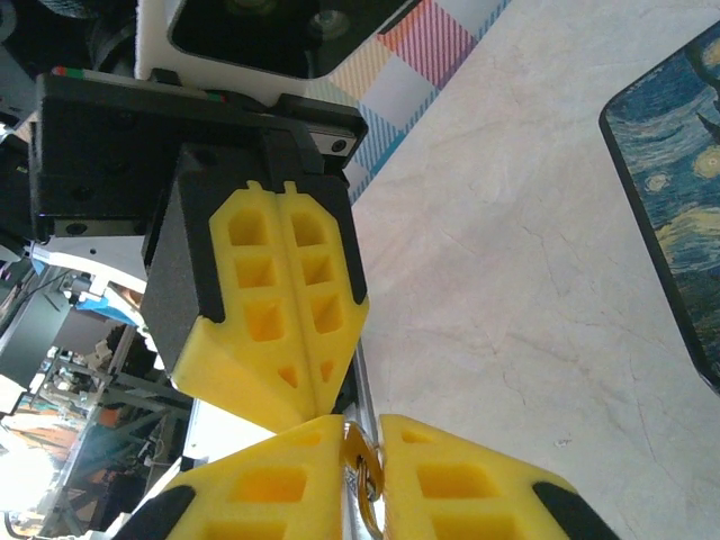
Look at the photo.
As seen in the photo, which lies farther from the camera: the surface at column 523, row 446 or the surface at column 201, row 307? the surface at column 523, row 446
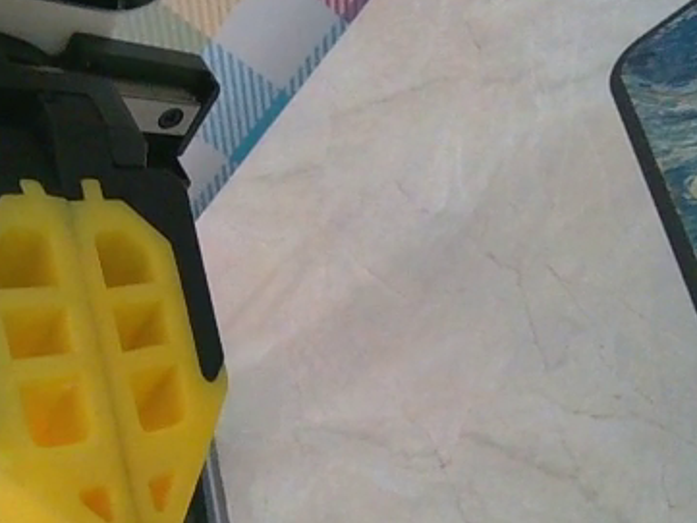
As seen in the photo, which lies farther from the camera: the surface at column 145, row 182 or the surface at column 302, row 166? the surface at column 302, row 166
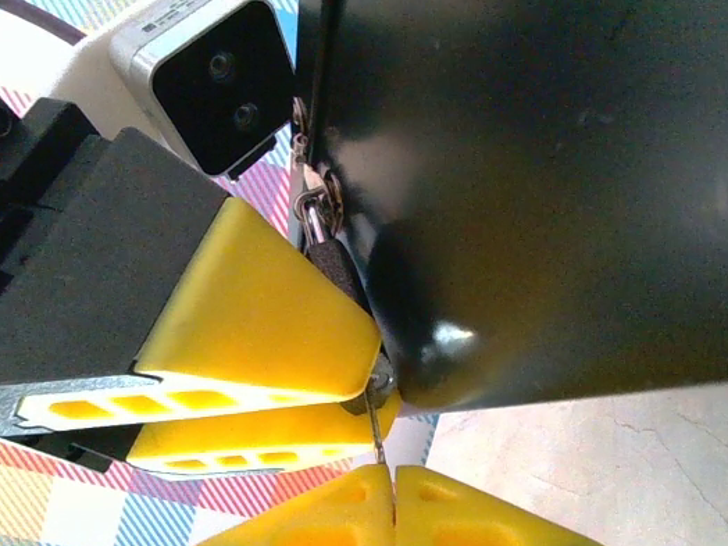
As seen in the photo, which lies farther from the camera: the surface at column 17, row 368 or the surface at column 65, row 197? the surface at column 65, row 197
